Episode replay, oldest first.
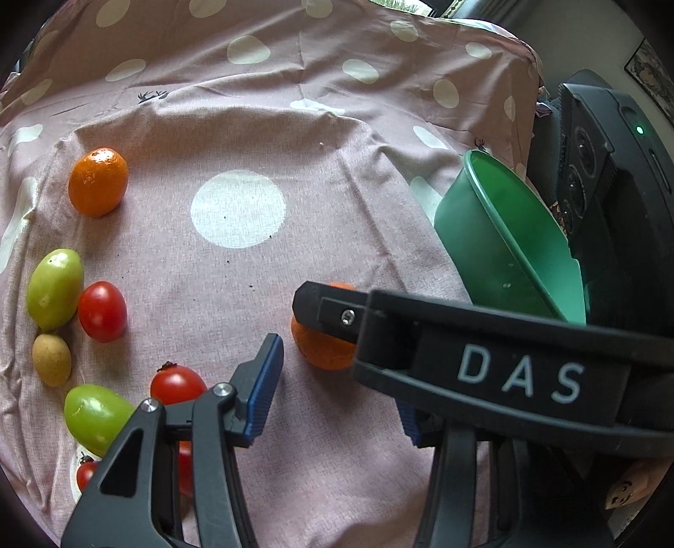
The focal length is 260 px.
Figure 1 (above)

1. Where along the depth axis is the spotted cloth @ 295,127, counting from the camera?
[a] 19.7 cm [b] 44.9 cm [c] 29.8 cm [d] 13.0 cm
[a]
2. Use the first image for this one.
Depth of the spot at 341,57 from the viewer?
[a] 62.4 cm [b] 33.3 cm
[b]
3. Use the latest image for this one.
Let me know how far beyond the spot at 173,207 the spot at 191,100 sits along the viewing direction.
2.5 cm
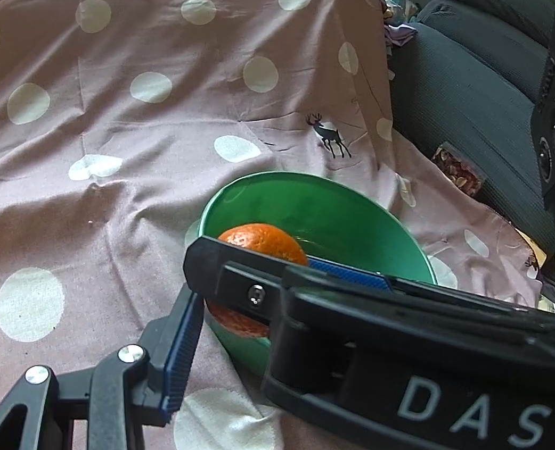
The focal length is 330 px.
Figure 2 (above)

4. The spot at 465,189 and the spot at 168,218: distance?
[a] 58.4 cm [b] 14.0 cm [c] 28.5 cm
[a]
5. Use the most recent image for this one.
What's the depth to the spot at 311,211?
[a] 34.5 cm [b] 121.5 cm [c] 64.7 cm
[a]
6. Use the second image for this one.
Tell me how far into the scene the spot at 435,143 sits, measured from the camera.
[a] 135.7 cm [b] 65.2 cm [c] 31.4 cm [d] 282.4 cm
[b]
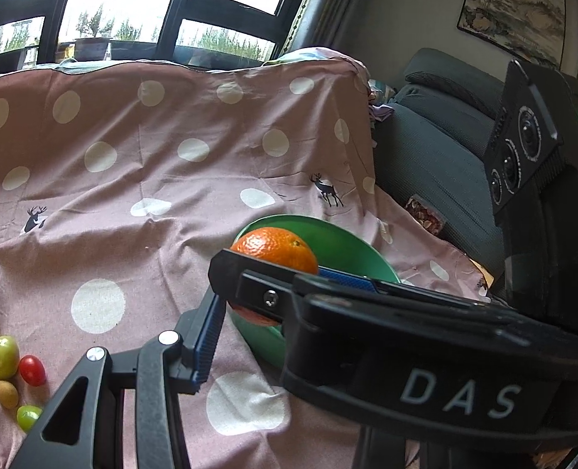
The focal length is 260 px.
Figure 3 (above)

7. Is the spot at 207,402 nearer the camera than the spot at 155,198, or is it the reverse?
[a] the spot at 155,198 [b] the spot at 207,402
[b]
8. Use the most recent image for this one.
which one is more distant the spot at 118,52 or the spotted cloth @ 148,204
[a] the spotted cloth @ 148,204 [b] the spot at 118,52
[b]
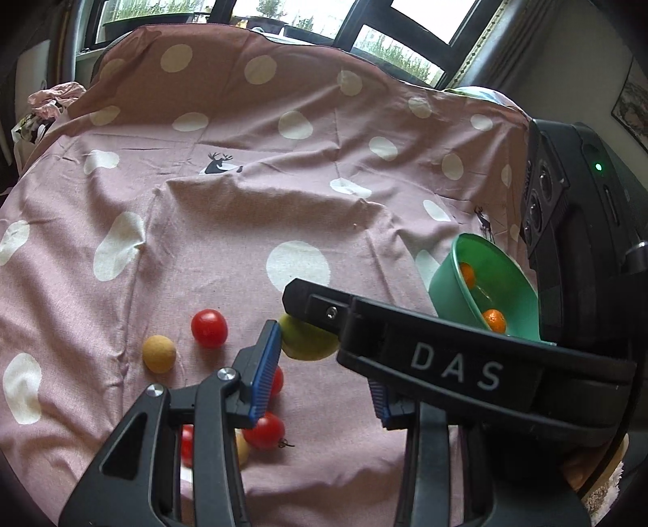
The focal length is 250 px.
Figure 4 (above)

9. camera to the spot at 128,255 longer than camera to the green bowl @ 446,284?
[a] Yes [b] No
[b]
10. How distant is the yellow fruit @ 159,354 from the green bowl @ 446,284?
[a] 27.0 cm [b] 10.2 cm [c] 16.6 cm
[a]
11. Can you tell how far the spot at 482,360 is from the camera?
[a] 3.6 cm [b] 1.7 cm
[a]
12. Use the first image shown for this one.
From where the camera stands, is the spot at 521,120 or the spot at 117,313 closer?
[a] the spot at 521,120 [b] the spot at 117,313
[b]
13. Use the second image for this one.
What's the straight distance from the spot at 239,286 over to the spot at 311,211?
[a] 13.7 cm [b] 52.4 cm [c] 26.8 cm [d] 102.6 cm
[c]
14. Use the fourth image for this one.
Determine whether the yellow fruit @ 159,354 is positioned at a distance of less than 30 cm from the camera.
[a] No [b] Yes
[b]
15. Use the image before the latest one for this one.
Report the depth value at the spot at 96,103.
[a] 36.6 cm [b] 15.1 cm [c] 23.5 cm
[a]
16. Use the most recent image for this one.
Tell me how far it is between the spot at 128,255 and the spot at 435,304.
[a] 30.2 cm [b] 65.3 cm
[a]
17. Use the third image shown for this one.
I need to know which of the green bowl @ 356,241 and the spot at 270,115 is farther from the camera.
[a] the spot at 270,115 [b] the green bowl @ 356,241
[a]
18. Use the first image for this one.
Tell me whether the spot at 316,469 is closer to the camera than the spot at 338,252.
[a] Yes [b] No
[a]
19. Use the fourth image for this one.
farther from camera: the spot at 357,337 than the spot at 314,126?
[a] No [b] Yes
[a]
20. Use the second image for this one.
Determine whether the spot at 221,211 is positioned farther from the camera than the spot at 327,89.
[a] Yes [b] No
[b]
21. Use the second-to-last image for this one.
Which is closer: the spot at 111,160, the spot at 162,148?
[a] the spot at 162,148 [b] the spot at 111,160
[b]
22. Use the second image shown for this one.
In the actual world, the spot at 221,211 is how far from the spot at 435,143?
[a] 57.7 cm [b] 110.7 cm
[a]
